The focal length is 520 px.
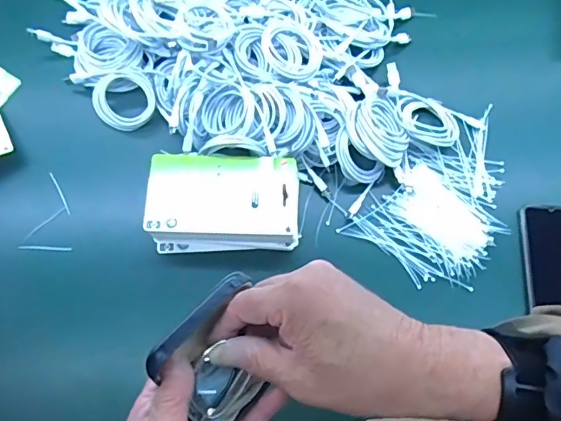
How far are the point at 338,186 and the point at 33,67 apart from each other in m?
0.460

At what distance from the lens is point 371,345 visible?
290 mm

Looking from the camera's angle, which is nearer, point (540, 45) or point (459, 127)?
point (459, 127)

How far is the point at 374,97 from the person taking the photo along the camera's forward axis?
0.690 m

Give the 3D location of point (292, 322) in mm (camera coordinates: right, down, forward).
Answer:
(7, 65, 301)

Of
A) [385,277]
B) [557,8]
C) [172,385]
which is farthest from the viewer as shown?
[557,8]

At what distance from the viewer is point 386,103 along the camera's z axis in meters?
0.694

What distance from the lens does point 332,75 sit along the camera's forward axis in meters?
0.712

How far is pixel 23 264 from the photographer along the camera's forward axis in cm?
64.8

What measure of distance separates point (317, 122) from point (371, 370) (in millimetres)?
409

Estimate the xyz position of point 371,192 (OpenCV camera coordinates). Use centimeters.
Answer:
(12.0, -2.4, 68.0)

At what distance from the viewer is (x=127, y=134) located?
700mm

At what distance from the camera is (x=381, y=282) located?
65.8 cm

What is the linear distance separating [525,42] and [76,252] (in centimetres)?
72.7

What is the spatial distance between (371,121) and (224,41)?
0.718 feet

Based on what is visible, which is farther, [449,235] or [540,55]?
[540,55]

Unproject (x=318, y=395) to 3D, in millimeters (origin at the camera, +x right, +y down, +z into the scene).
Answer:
(21, 104, 292)

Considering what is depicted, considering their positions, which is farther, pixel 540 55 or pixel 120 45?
pixel 540 55

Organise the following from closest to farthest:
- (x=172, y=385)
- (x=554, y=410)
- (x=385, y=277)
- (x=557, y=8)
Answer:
(x=554, y=410) < (x=172, y=385) < (x=385, y=277) < (x=557, y=8)

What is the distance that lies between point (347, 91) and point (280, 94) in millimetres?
113

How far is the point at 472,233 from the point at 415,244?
7.3 centimetres

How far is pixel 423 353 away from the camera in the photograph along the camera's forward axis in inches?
11.42

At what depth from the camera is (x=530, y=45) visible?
80.0cm
